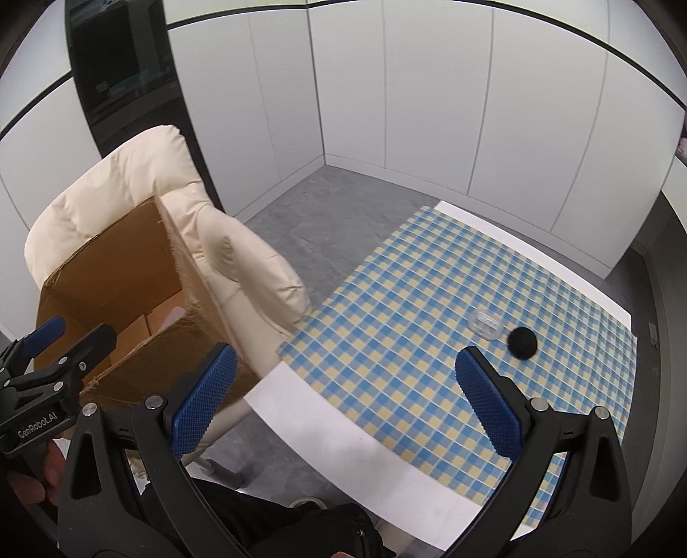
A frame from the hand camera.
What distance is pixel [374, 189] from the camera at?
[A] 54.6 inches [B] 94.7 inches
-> A
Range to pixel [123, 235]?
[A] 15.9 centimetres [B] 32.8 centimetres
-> B
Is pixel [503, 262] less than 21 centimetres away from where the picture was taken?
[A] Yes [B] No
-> B
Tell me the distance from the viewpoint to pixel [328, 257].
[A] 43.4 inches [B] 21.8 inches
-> A
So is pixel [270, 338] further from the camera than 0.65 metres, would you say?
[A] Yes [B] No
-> B
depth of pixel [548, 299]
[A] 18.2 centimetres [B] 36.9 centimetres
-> B
